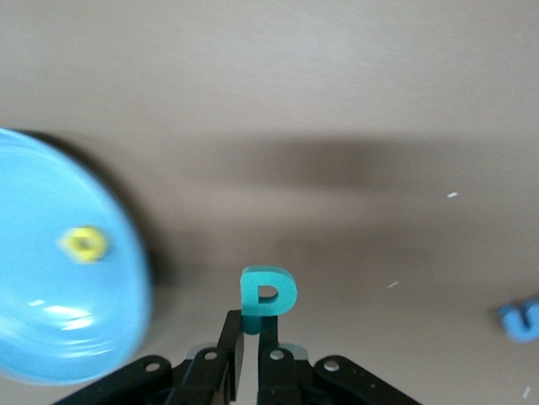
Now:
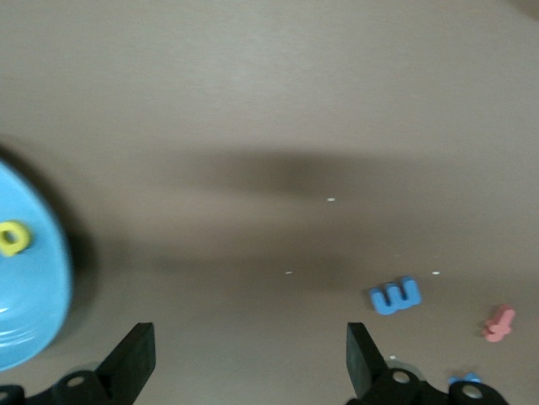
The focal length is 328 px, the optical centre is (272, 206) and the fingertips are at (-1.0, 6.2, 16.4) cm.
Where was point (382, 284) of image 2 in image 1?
[518, 300]
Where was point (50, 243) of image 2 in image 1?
[126, 250]
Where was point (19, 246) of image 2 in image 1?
[95, 253]
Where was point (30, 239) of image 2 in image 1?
[107, 245]
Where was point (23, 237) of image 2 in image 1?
[99, 243]
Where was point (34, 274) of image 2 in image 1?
[111, 282]
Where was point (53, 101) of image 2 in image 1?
[124, 91]
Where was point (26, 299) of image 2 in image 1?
[105, 307]
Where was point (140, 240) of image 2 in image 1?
[216, 246]
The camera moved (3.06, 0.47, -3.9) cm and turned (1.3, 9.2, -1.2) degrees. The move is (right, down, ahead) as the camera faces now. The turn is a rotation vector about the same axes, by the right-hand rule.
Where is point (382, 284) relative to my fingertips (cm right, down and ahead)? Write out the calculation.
Match in image 1: (518, 300)
Lens distortion: small
Without the rotation = (518, 300) rotated by (-1.3, -9.2, 1.2) degrees = (443, 303)
Parallax in x = 443 - 382 = 61 px
Pixels from centre = 443 - 272 = 171 px
Depth = (focal length · move right - pixels from centre · move ahead) / parallax = (328 · 3.06 - 171 · (-3.9)) / 61 = (1003.68 - (-666.9)) / 61 = 1670.58 / 61 = 27.4 cm
Right of the camera = (x - centre x) · depth / focal length = (382 - 272) · 27.4 / 328 = 9.2 cm
Down from the camera = (y - centre y) · depth / focal length = (284 - 206) · 27.4 / 328 = 6.5 cm
From the fingertips = (right, down, depth) - fingertips = (9.2, 6.5, 27.4) - (-1.0, 6.2, 16.4) = (10.2, 0.3, 11.0) cm
Between the fingers? no
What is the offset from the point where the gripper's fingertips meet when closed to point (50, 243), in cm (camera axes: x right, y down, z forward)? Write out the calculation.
Match in image 1: (126, 250)
Lens distortion: small
Without the rotation = (126, 250) rotated by (-1.3, -9.2, 1.2) degrees = (56, 258)
Parallax in y = 258 - 243 = 15 px
Pixels from centre = 258 - 206 = 52 px
Depth = (focal length · move down - pixels from centre · move ahead) / parallax = (328 · 0.47 - 52 · (-3.9)) / 15 = (154.16 - (-202.8)) / 15 = 356.96 / 15 = 23.8 cm
Right of the camera ≈ -16.3 cm
Down from the camera ≈ 2.7 cm
From the fingertips = (right, down, depth) - fingertips = (-16.3, 2.7, 23.8) - (-1.0, 6.2, 16.4) = (-15.3, -3.5, 7.4) cm
Between the fingers? no
